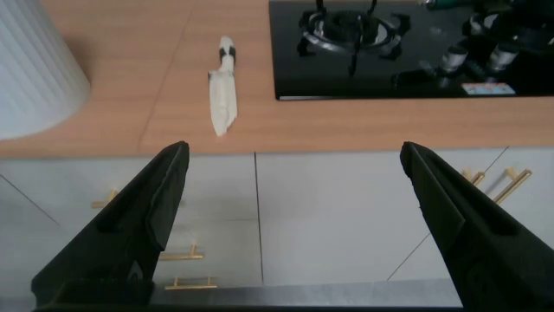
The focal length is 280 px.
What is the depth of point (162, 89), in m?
0.472
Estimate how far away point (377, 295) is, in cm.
101.2
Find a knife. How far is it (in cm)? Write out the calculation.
Location: (225, 87)
Endpoints: (209, 86), (235, 85)
Span in pixels = √((235 − 209)² + (86 − 85)²) = 26 px
True span ≈ 4.2 cm
Depth = focal length × true span ÷ span in pixels = 280 × 4.2 ÷ 26 = 45.2 cm
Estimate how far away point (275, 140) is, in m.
0.410
